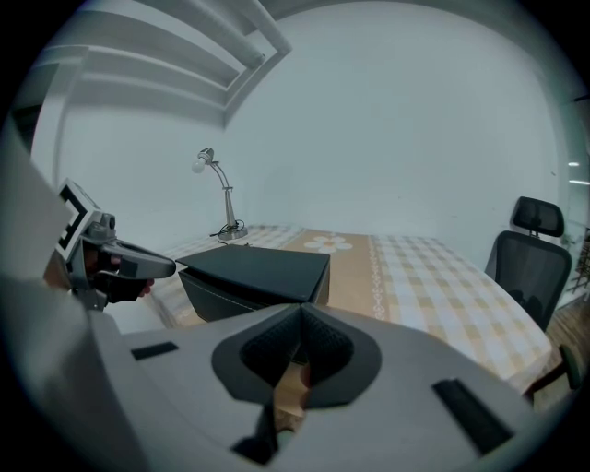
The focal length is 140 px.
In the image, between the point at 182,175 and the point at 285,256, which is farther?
the point at 182,175

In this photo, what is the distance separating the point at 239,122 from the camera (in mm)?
707

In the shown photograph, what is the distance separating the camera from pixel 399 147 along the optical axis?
45.6 centimetres

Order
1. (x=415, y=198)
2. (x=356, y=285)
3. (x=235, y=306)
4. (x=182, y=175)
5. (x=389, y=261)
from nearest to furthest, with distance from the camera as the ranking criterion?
(x=235, y=306), (x=356, y=285), (x=389, y=261), (x=415, y=198), (x=182, y=175)

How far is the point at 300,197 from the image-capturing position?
27.40 inches

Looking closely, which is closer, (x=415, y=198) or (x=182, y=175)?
(x=415, y=198)

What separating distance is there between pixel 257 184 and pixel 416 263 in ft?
2.708

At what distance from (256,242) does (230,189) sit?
1.022ft

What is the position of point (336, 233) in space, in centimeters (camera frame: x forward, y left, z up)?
(63.6, -17.4, 0.4)

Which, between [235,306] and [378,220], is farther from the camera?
[378,220]

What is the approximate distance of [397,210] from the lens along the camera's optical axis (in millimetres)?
534

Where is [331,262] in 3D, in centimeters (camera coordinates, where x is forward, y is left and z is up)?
(37.8, -9.1, -7.7)

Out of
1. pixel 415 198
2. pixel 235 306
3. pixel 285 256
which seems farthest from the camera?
pixel 415 198

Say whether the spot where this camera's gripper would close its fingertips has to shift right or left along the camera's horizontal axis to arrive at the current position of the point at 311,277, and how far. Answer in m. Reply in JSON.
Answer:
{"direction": "right", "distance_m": 0.020}

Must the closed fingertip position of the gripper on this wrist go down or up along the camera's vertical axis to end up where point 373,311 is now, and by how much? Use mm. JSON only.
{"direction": "down", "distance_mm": 77}

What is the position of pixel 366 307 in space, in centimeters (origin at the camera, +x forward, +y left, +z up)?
(21.1, -11.8, -12.7)

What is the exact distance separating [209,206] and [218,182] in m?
0.173

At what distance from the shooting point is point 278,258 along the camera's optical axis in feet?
0.615

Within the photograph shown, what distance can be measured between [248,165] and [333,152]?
0.504 m

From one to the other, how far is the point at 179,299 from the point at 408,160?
2.928 ft

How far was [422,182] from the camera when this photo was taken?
457mm

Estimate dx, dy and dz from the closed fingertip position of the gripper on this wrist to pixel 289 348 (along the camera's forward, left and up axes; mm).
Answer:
(-24, -1, -29)

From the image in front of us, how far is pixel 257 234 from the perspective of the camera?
69.3 cm

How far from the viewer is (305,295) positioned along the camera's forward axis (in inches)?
4.56

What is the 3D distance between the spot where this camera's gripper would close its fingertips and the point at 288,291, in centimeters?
1.3

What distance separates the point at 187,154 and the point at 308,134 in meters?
0.680

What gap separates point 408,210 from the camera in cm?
51.3
